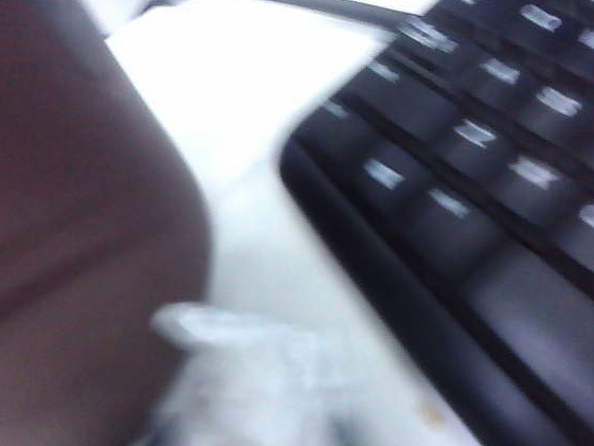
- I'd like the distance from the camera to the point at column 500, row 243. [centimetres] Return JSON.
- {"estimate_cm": 11.0}
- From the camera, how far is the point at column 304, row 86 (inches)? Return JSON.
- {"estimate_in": 7.7}
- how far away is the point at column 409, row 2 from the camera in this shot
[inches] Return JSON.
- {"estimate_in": 7.7}
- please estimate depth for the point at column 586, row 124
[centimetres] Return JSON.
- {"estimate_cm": 11.5}
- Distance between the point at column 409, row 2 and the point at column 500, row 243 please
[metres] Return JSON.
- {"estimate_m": 0.126}
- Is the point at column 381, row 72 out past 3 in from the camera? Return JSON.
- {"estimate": true}
